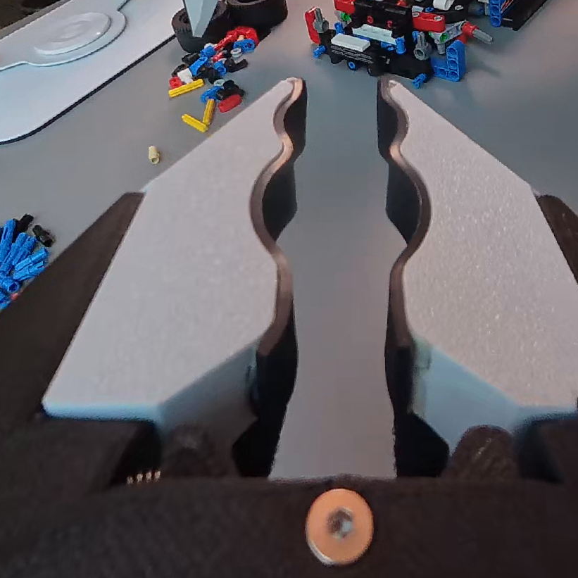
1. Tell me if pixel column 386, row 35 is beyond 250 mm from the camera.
yes
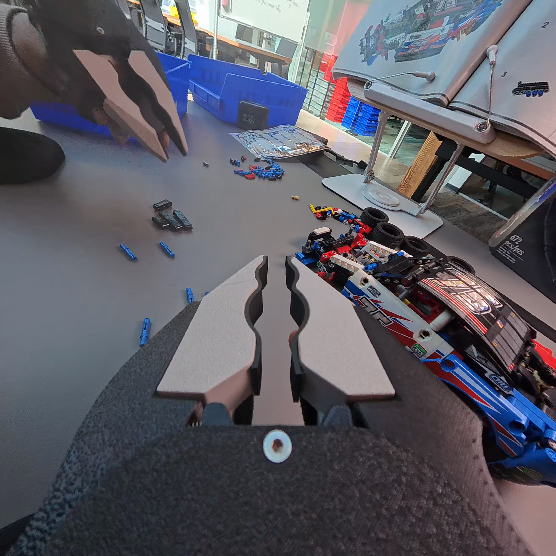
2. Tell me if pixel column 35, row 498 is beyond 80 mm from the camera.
yes
